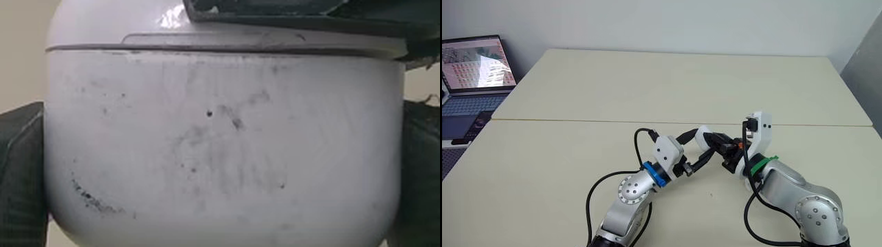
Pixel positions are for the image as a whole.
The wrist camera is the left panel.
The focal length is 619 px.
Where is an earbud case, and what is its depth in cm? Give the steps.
Location: (209, 130)
Endpoints: (44, 109), (400, 126)
Apparent span = √((400 − 44)² + (126 − 109)²) = 356 px
Physical span ≈ 4.8 cm
Distance from the camera = focal length × physical span ÷ apparent span = 619 × 4.8 ÷ 356 = 8.3 cm
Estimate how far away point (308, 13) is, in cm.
7.2
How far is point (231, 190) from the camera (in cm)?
7.7
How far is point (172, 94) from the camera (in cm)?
7.8
